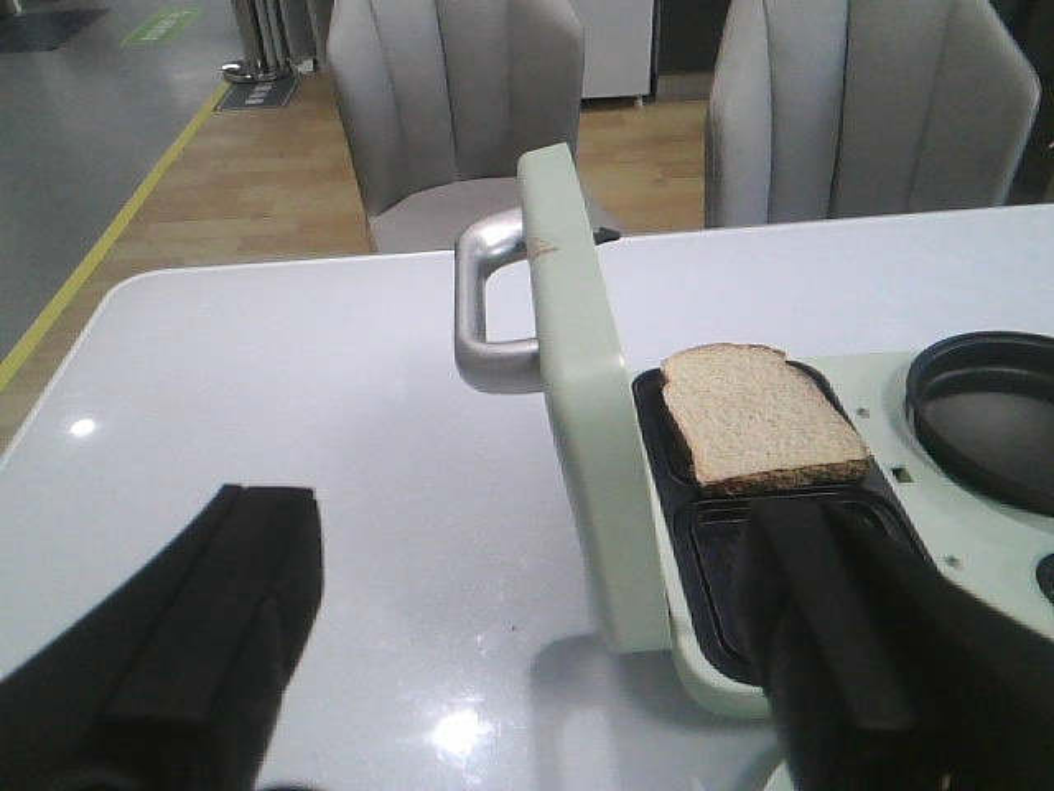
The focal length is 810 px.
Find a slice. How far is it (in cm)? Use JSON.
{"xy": [760, 427], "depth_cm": 51.3}
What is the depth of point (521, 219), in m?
0.421
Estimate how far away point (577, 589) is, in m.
0.506
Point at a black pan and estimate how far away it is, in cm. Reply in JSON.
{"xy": [979, 386], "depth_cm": 55.7}
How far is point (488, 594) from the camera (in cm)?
50.5
